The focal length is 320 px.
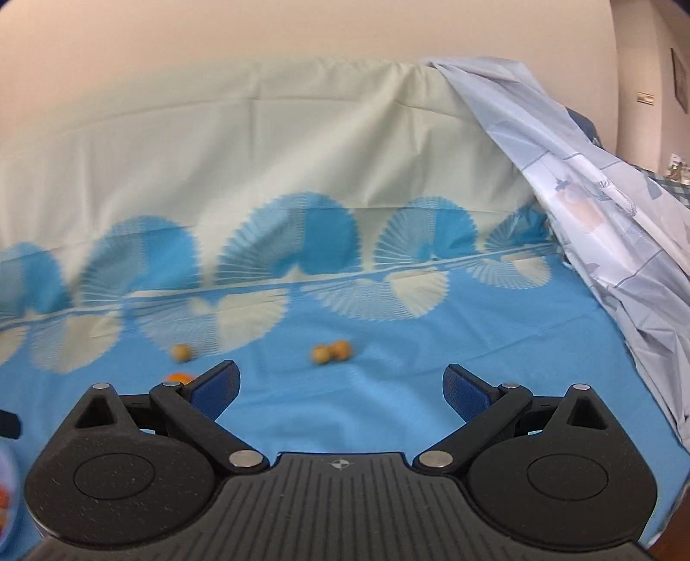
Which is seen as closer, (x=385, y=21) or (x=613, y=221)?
(x=613, y=221)

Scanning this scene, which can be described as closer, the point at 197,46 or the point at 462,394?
the point at 462,394

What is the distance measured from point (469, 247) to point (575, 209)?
263mm

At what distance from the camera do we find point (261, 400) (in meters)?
0.35

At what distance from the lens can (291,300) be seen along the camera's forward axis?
0.53m

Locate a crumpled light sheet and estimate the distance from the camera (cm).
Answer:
(604, 207), 46.8 cm

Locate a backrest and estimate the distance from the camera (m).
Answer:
[258,151], 0.503 m

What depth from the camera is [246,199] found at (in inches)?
19.87

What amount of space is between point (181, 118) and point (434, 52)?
1.923 ft

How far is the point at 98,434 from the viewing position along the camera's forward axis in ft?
0.18

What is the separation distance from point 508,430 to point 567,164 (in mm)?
659

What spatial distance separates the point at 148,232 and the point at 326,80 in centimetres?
41.8

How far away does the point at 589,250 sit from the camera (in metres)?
0.51

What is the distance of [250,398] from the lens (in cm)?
35.3

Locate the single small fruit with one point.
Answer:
(181,352)

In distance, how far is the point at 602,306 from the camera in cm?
49.0

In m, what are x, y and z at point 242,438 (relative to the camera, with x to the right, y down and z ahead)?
(-0.104, 0.156, 0.304)

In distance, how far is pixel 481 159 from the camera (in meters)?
0.65

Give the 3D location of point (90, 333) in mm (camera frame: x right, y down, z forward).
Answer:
(-426, 74, 423)

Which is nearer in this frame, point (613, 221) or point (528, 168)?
point (613, 221)

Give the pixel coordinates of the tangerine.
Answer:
(179, 378)
